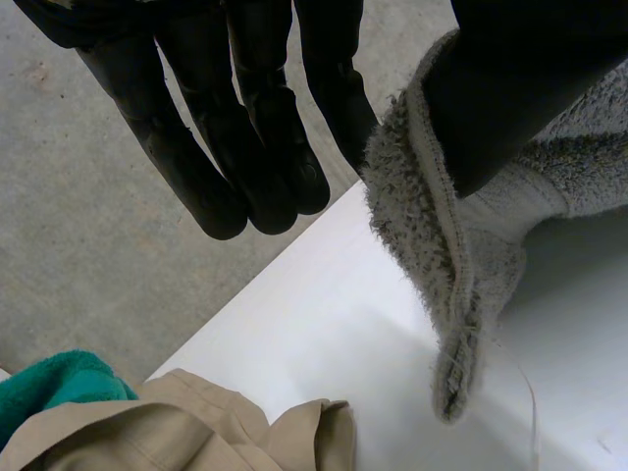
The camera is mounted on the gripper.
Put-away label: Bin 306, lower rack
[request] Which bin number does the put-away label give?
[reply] Bin 306
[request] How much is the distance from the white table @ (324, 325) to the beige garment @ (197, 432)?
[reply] about 6.9 inches
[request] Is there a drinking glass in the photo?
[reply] No, there isn't
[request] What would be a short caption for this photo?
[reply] Black robotic hand above a work surface
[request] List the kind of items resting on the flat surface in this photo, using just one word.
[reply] Fabrics
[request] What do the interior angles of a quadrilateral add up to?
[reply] They add up to 360 degrees.
